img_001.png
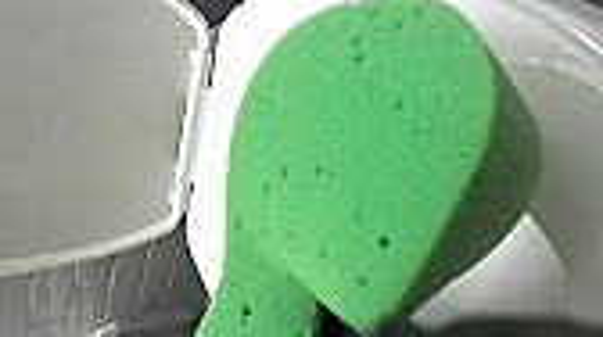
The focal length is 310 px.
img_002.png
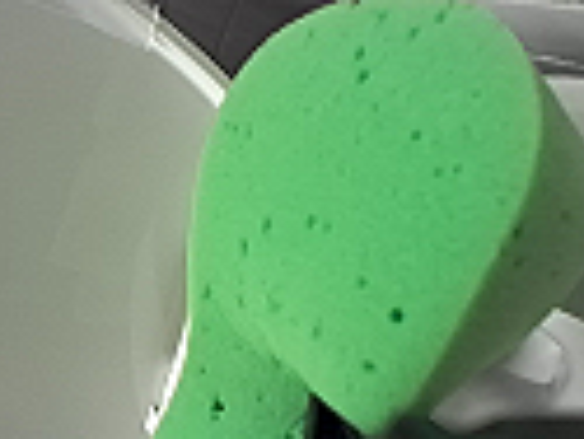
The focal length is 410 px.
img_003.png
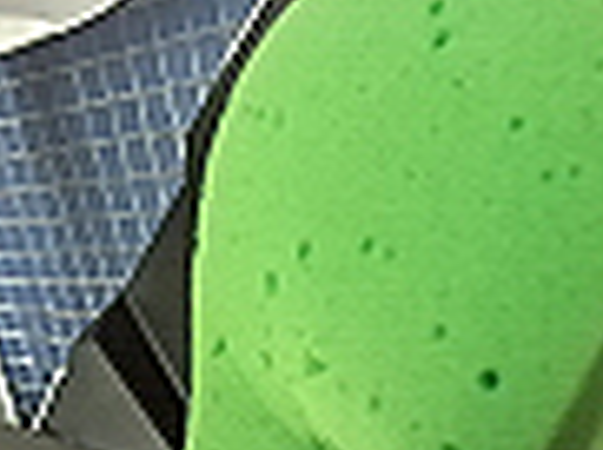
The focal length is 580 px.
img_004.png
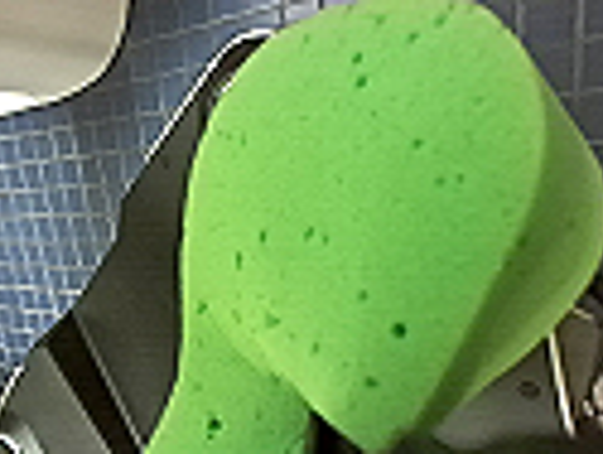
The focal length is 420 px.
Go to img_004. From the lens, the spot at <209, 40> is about 574mm away.
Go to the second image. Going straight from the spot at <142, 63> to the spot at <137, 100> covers 21mm.
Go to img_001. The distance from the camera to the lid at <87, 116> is 355mm.
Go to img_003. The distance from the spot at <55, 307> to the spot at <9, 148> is 267mm.
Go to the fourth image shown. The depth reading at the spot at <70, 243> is 784mm.
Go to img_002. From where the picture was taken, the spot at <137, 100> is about 232mm away.
